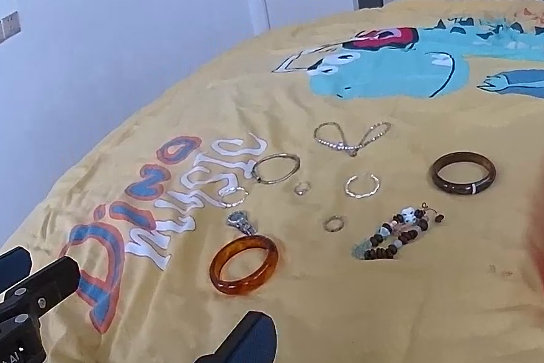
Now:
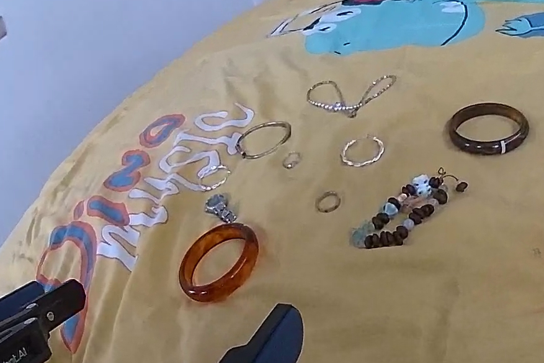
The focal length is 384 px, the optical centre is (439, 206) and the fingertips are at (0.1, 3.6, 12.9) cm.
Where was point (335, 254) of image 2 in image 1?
[340, 263]
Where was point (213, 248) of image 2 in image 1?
[237, 254]
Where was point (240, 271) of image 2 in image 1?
[263, 272]
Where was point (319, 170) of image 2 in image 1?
[325, 198]
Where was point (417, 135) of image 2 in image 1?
[406, 175]
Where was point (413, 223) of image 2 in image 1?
[401, 243]
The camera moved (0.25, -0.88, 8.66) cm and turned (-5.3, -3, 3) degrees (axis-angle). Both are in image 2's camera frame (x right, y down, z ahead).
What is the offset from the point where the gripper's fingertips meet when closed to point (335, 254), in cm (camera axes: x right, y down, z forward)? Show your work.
Same point in image 1: (340, 263)
Lens distortion: small
Without the rotation = (340, 263) rotated by (5.3, 3, -3) degrees = (364, 231)
Disparity in x = 364 - 335 = 29 px
Pixels from centre = 364 - 439 = -75 px
Depth = (focal length * move right - pixels from centre * move ahead) / disparity = (384 * 0.25 - (-75) * 8.66) / 29 = (96 - (-649.5)) / 29 = 745.5 / 29 = 25.7 cm
Right of the camera ≈ -7.1 cm
Down from the camera ≈ 3.3 cm
From the fingertips = (right, down, depth) - fingertips = (-7.1, 3.3, 25.7) - (0.1, 3.6, 12.9) = (-7.2, -0.3, 12.8) cm
Between the fingers? no
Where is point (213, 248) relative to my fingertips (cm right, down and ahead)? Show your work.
Same point in image 1: (237, 254)
Lens distortion: too large to triangulate
Depth ≈ 27.2 cm
Right of the camera ≈ -18.4 cm
Down from the camera ≈ 3.4 cm
From the fingertips = (right, down, depth) - fingertips = (-18.4, 3.4, 27.2) - (0.1, 3.6, 12.9) = (-18.5, -0.2, 14.3) cm
Between the fingers? no
